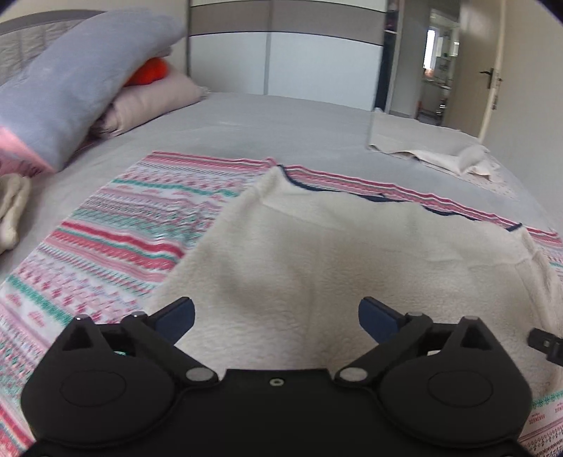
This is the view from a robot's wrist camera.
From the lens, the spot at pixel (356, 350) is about 19cm away.
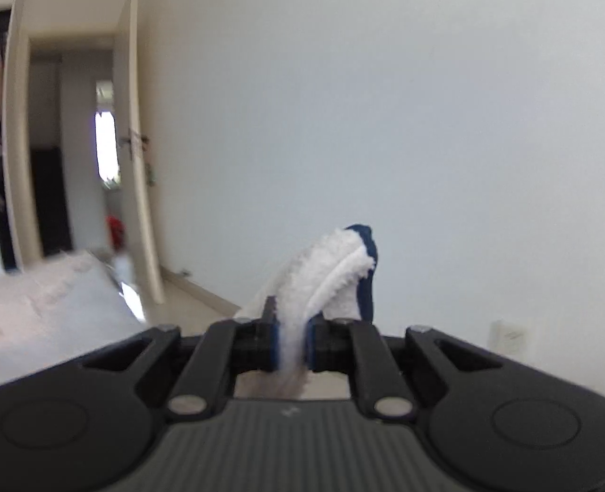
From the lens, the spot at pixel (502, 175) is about 60cm away.
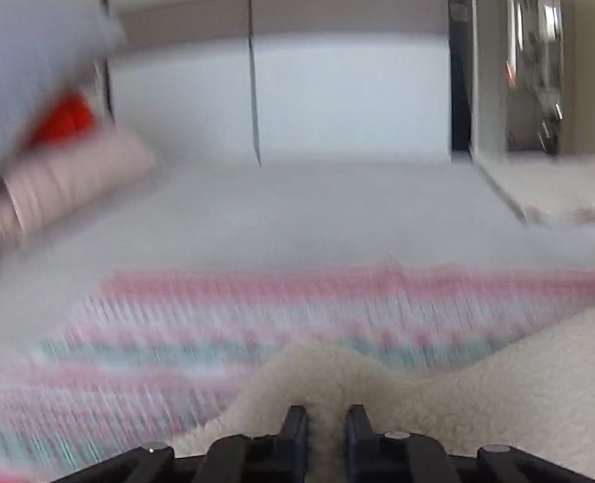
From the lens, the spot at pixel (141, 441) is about 25cm away.
